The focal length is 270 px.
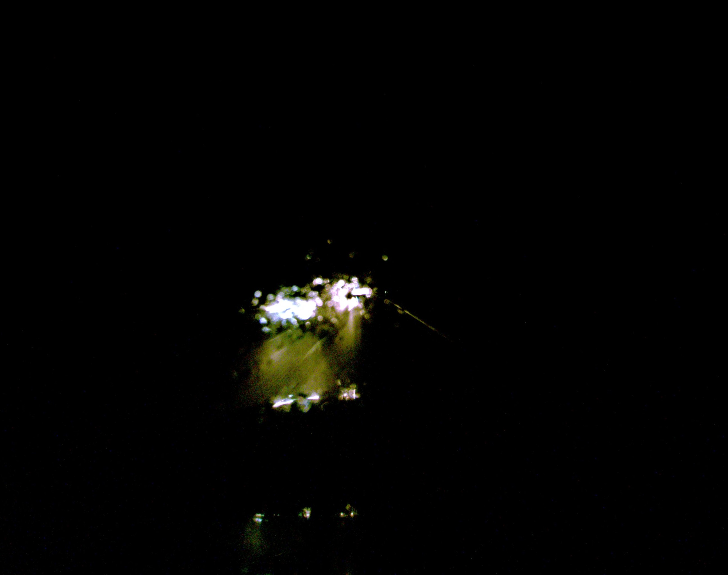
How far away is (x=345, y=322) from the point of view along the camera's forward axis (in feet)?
39.2

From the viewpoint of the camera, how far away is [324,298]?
1210 centimetres

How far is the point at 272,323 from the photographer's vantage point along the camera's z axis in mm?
11762

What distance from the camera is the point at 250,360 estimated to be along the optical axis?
5.84 metres

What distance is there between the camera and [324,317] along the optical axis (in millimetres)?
12074

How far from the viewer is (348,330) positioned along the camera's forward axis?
964 cm

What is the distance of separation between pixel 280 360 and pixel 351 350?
1.73 m

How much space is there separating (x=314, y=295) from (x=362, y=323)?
244cm

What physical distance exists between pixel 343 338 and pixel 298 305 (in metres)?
4.51

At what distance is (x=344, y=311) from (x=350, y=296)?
2229cm

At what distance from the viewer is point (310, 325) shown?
1173 cm

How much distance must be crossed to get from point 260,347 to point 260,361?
4.43 ft

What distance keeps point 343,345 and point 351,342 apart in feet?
1.32

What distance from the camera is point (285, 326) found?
38.3 feet

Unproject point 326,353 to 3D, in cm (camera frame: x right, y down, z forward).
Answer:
(-103, 162, 659)

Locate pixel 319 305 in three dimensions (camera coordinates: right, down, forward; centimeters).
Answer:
(-224, 86, 1226)

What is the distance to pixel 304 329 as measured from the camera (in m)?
11.9

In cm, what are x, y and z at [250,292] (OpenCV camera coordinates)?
(-1838, 104, 4221)
